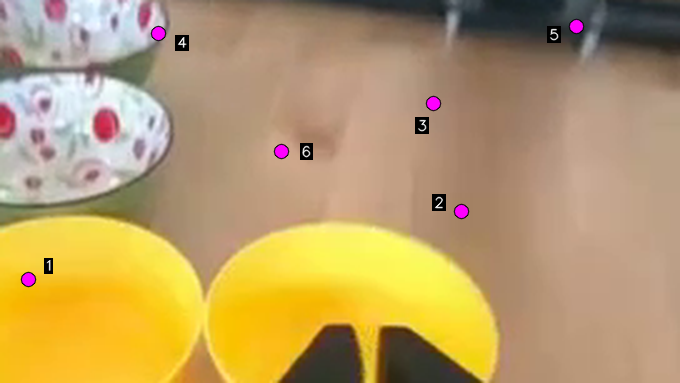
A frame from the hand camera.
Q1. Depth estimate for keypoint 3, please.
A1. 58 cm

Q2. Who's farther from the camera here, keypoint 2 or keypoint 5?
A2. keypoint 5

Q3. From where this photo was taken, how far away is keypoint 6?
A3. 51 cm

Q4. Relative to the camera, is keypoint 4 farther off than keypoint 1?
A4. yes

